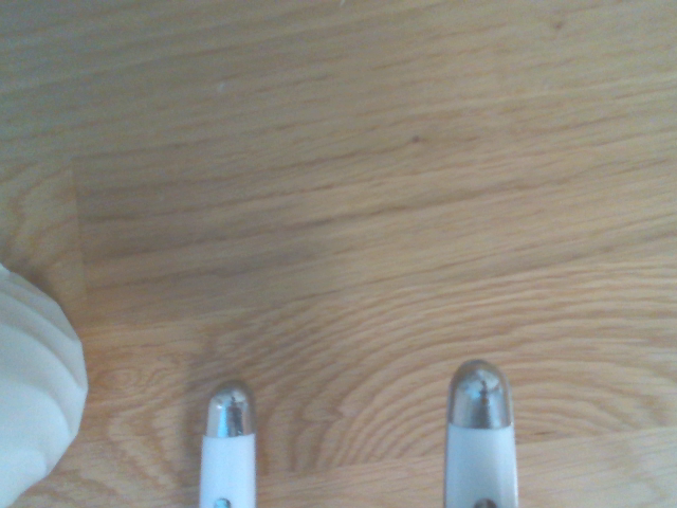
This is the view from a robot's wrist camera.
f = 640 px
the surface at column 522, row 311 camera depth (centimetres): 19.2
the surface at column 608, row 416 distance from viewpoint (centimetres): 19.3
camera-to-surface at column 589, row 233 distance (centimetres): 19.1
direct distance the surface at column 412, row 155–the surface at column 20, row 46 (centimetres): 11.9
